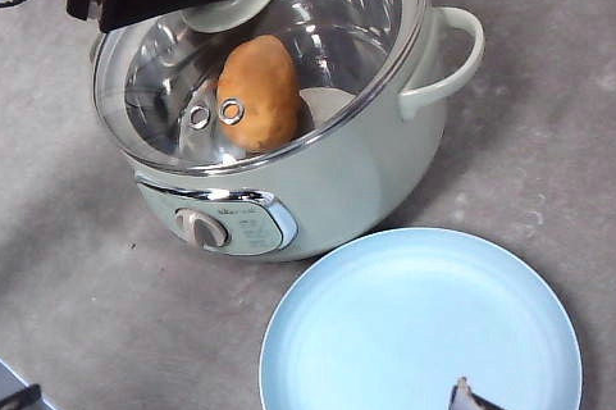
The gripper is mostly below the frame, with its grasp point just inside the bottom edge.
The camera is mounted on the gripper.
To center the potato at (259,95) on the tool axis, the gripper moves 0.8 centimetres right and 5.2 centimetres up.
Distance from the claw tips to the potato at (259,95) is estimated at 32.7 centimetres.
